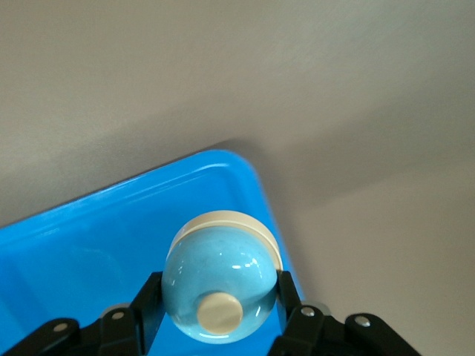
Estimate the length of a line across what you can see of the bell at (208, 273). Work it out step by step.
True size ≈ 5.4 cm
Opposite edges: (165, 264), (275, 289)
Apparent size = √((275 − 165)² + (289 − 264)²) = 113 px
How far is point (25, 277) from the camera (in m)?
0.297
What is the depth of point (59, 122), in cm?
25.9
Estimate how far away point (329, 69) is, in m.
0.246
